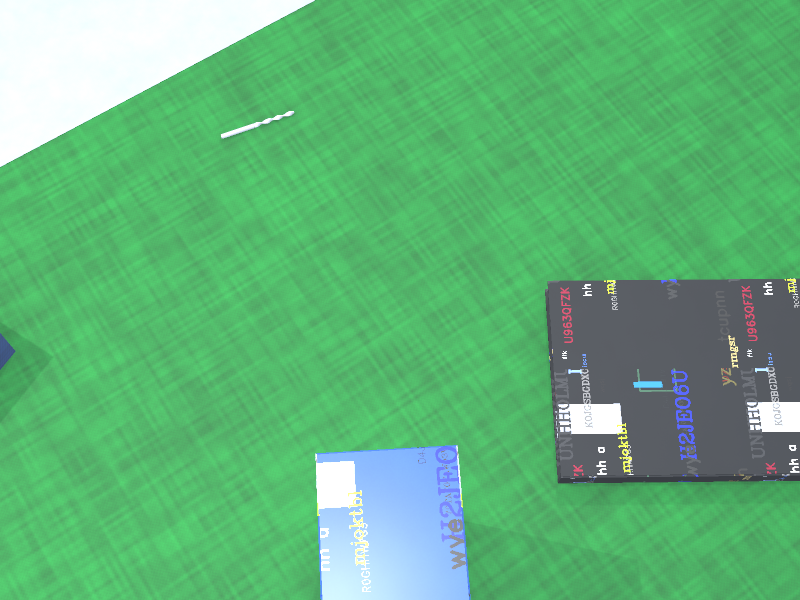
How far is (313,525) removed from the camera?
0.705m

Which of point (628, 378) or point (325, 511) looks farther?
point (628, 378)

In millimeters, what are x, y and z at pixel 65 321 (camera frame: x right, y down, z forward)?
(-216, 14, 755)

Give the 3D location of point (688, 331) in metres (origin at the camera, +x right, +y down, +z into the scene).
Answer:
(0.183, 0.020, 0.741)

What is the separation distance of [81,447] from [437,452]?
269 mm

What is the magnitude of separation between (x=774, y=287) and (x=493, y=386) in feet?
0.633

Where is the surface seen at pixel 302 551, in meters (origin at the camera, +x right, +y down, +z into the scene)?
(-0.058, 0.150, 0.699)

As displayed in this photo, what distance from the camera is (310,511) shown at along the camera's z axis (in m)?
0.709

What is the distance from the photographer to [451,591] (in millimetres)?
536

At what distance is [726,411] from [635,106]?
0.759 ft

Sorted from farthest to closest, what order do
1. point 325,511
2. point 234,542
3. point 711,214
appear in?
1. point 711,214
2. point 234,542
3. point 325,511

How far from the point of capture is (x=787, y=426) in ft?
2.353

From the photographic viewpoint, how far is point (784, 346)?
73.8 centimetres

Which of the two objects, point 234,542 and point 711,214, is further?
point 711,214

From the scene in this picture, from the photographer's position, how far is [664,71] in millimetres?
834

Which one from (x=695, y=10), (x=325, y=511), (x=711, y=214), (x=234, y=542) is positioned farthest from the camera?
(x=695, y=10)

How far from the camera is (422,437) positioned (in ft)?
2.387

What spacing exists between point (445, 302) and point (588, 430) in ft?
0.411

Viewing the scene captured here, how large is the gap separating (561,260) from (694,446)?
15.0 centimetres

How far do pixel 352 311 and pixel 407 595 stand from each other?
261 millimetres

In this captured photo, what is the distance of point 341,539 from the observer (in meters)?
0.545

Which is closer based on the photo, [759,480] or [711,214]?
[759,480]

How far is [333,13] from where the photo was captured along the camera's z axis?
0.850 metres
